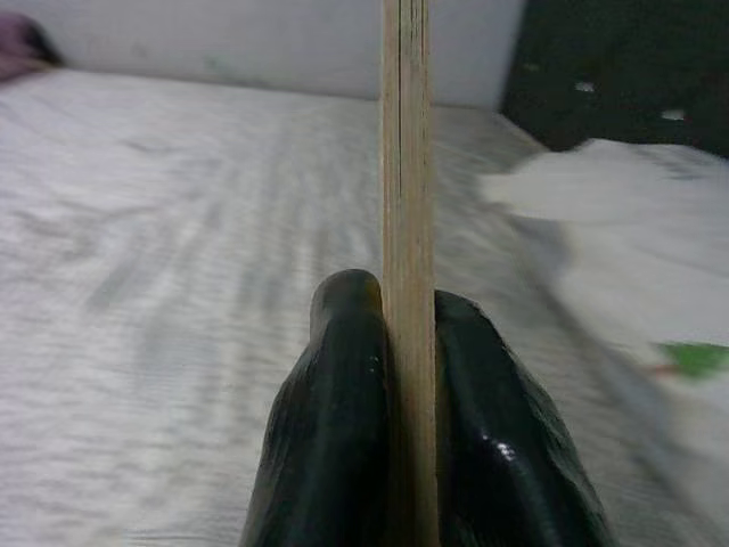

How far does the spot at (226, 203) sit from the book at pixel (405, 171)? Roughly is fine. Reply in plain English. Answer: Roughly 66 centimeters in a straight line.
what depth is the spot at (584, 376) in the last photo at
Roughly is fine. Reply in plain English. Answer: The camera is 47 centimeters from the spot at (584, 376) in the last photo.
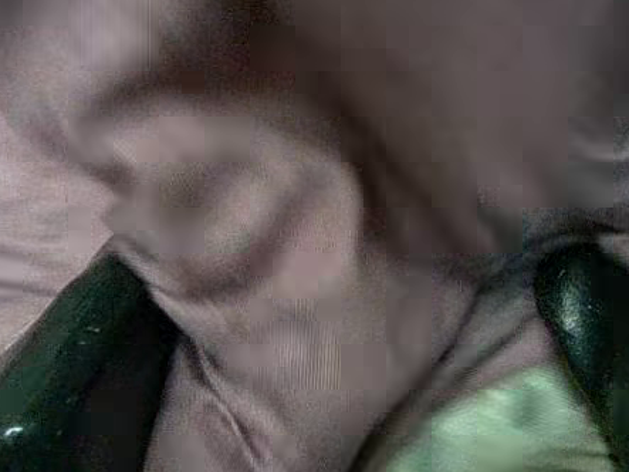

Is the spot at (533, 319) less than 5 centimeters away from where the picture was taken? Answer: No.
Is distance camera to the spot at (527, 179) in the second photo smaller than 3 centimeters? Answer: No.
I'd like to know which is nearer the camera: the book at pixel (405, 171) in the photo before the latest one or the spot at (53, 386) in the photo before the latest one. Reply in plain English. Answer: That's the book at pixel (405, 171) in the photo before the latest one.
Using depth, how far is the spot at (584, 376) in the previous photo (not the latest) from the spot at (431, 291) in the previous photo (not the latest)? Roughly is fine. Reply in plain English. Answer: I get 47 centimeters.
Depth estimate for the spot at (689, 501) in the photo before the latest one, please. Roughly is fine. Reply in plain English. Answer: Around 34 centimeters.
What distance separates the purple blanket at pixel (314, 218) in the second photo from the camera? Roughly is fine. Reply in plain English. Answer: Approximately 6 centimeters.
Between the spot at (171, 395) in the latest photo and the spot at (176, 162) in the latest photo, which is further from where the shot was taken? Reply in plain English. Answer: The spot at (171, 395) in the latest photo is the farther one.
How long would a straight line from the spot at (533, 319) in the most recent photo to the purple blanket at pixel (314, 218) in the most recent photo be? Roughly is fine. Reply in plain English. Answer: Roughly 5 centimeters.
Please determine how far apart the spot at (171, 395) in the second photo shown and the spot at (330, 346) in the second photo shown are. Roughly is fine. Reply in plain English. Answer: That's roughly 3 centimeters.
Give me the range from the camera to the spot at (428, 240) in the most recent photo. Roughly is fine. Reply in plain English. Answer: Somewhere near 7 centimeters.
